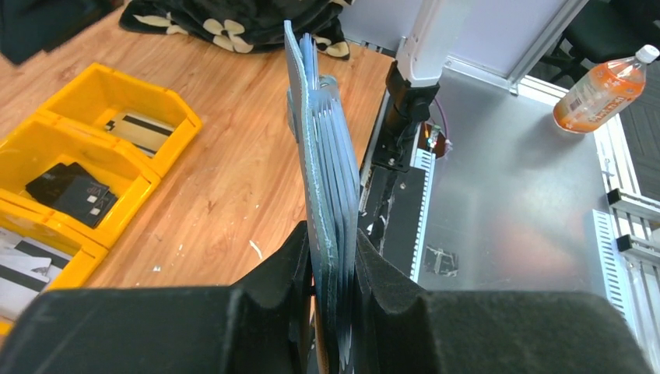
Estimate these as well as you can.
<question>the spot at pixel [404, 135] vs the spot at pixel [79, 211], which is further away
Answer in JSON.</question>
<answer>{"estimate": "spot at pixel [404, 135]"}</answer>
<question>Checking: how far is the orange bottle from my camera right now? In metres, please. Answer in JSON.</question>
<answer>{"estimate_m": 0.674}</answer>
